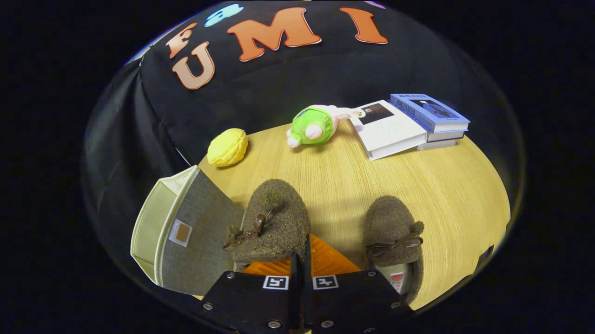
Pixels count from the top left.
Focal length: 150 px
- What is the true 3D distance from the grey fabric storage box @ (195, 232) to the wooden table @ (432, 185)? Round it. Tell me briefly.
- Straight line: 0.44m.
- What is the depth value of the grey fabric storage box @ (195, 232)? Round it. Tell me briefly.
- Close to 0.17m.
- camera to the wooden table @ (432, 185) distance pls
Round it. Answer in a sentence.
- The camera is 0.23m from the wooden table @ (432, 185).
